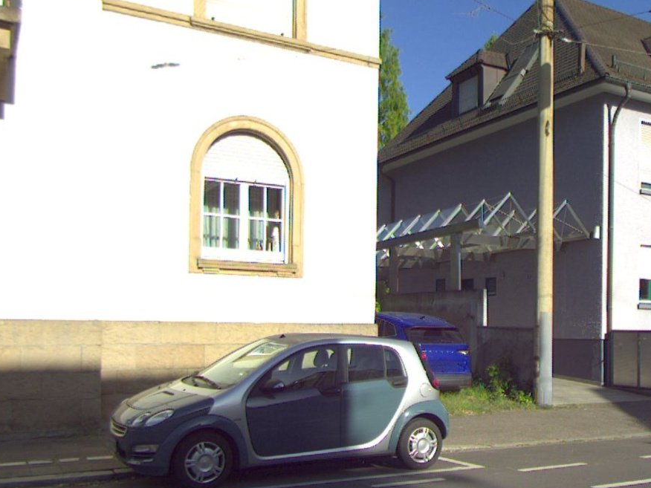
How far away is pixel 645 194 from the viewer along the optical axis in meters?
17.8

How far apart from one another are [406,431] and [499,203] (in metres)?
13.6

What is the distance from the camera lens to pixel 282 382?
737 centimetres

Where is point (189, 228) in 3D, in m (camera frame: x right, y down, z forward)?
(-1.95, -0.20, 11.01)

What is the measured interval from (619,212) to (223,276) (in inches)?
424

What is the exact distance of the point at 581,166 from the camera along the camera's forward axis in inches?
701

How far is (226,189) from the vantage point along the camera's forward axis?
39.9ft

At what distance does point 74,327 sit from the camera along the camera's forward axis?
9.87m

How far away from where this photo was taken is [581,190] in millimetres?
17730

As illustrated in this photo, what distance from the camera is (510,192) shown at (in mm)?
20215

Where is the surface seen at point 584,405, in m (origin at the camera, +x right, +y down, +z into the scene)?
(4.91, 2.93, 13.26)

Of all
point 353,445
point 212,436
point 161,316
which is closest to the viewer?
point 212,436

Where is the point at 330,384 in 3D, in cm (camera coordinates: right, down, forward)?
(6, 142, 765)

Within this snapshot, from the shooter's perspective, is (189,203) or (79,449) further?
(189,203)

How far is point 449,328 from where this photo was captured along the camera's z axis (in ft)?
45.4

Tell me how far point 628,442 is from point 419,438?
12.1ft

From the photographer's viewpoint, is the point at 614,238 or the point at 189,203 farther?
the point at 614,238

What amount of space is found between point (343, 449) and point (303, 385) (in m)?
1.12

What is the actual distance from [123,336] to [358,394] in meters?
4.08

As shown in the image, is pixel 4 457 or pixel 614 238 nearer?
pixel 4 457

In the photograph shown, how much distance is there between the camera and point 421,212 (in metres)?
24.4

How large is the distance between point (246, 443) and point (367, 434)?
1.42m

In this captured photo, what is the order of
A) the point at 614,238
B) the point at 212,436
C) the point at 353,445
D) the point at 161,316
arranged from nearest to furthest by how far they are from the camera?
the point at 212,436
the point at 353,445
the point at 161,316
the point at 614,238
